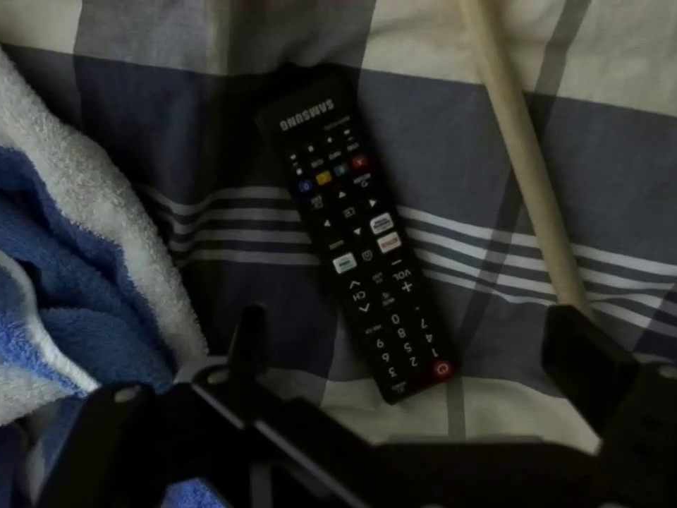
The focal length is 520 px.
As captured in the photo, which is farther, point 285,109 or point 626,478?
point 285,109

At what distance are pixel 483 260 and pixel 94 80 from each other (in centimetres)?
19.9

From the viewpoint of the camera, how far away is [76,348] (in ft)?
0.730

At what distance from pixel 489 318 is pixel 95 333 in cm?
19.0

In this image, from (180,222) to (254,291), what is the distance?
0.051 metres

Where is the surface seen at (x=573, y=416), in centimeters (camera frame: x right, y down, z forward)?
(12.2, 8.5, 27.6)

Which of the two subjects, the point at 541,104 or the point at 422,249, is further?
the point at 422,249

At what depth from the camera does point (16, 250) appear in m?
0.249

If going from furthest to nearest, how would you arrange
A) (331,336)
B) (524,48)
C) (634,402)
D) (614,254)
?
(331,336) > (614,254) > (524,48) > (634,402)

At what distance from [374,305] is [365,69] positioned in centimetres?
10.9

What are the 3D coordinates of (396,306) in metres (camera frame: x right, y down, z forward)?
(0.028, 0.026, 0.254)

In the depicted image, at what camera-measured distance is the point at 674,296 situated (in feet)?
0.794

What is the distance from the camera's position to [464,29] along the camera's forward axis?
0.214 meters

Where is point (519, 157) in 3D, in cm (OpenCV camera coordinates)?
(7.6, -4.1, 22.3)

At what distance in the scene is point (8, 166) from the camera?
0.243 meters

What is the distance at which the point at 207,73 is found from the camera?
0.211m

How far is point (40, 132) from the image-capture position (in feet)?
0.710

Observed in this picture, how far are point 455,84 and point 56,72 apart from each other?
18.3 cm

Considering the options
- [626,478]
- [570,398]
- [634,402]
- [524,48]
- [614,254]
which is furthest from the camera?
[614,254]

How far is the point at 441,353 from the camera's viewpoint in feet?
0.864

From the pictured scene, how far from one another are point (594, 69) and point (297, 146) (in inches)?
4.91

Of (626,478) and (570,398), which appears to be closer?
(626,478)

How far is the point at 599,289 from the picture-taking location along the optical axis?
24.3cm
